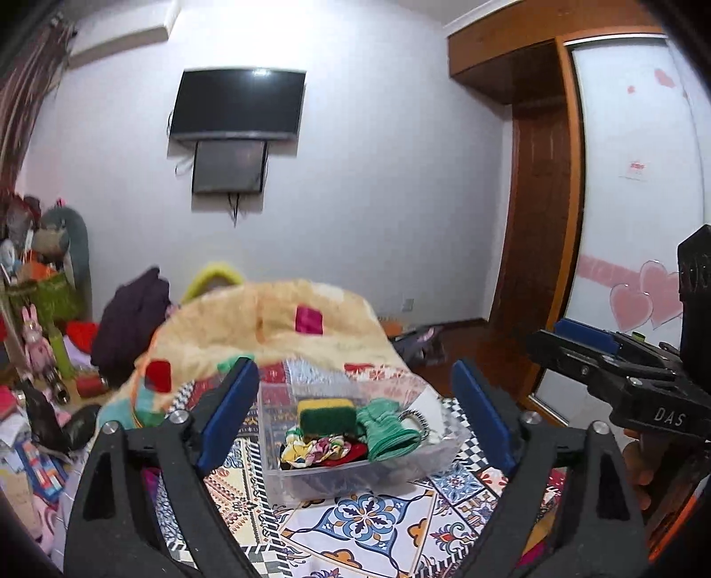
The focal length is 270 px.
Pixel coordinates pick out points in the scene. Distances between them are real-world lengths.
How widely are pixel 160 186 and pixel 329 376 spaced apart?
1.393m

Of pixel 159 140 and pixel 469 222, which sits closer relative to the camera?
pixel 159 140

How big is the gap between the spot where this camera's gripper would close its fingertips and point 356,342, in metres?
0.684

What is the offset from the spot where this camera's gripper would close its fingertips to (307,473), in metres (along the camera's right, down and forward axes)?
(-0.047, 0.149, 0.089)

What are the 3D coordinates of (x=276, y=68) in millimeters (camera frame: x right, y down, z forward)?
(-441, -1210, 1109)

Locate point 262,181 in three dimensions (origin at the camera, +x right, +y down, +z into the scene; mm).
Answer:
(-492, -555, 1307)

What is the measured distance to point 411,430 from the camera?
25.0cm

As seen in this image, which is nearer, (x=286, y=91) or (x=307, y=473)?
(x=307, y=473)

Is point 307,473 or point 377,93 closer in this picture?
point 307,473

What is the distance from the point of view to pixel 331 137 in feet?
4.667

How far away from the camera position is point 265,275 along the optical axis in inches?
60.57

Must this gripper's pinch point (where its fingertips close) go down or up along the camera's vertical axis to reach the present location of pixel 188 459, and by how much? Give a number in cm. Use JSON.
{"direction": "down", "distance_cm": 1.7}

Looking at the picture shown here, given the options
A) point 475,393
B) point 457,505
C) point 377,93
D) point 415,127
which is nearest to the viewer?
point 475,393

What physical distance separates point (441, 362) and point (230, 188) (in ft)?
5.275

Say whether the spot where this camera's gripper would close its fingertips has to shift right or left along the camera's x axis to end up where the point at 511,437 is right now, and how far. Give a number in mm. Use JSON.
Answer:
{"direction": "right", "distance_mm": 52}

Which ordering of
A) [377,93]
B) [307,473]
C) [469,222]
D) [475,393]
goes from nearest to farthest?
[475,393] < [307,473] < [377,93] < [469,222]

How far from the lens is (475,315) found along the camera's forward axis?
89.81 inches

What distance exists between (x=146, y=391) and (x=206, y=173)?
112.7 centimetres

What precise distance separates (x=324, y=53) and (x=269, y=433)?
1.869 meters

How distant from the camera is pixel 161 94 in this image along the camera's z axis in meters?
0.959

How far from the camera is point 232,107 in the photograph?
1.104 metres

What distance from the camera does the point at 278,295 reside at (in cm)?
80.5

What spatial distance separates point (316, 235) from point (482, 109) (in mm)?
1709

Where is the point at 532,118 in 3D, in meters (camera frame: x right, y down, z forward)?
(1.421, -1.360, 1.548)

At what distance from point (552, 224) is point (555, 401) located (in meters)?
1.218

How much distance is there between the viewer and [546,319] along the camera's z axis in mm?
1606

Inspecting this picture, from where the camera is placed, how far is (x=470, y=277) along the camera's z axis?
2.119m
